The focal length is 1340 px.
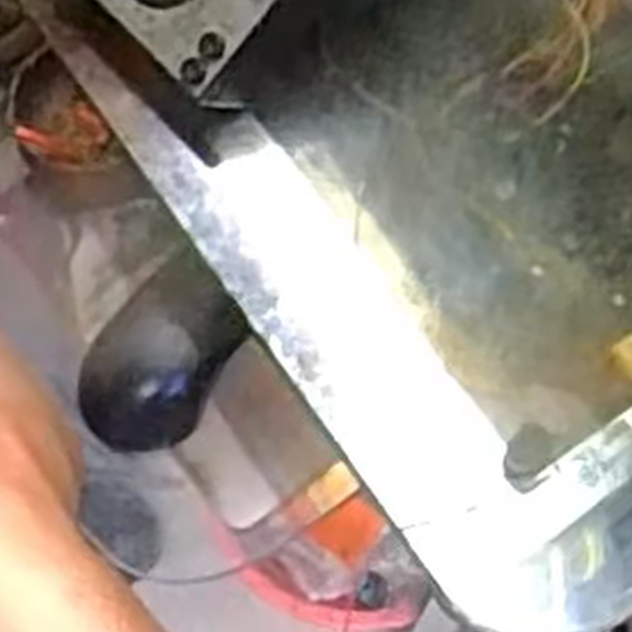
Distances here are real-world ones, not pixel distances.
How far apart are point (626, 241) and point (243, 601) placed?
76.5 cm

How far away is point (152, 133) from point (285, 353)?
0.378ft

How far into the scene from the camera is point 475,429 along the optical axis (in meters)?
0.552

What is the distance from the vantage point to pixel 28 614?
0.208m

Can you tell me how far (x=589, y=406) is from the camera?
0.551m

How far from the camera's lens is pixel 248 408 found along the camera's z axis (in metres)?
0.664

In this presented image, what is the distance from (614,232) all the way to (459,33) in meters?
0.146

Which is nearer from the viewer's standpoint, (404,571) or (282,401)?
(282,401)

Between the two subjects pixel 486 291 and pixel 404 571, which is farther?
pixel 404 571

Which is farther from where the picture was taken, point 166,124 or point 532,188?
point 532,188

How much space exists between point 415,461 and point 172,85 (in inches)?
7.62

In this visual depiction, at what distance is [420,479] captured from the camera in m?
0.542

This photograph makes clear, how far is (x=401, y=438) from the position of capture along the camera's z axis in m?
0.550

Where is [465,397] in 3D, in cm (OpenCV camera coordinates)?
(6.3, 3.4, 55.7)

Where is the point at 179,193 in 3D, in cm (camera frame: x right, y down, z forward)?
(-5.8, -5.3, 58.4)

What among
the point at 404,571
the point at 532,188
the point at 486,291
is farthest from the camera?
the point at 404,571

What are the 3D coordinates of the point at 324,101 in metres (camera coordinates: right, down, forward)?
(0.004, -0.099, 0.622)

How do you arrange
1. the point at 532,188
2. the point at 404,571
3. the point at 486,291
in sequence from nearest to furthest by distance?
the point at 486,291 → the point at 532,188 → the point at 404,571

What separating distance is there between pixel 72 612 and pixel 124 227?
20.34 inches

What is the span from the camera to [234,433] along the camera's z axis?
66.7 centimetres

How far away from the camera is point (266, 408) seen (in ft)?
2.177

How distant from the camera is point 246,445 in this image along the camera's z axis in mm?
667
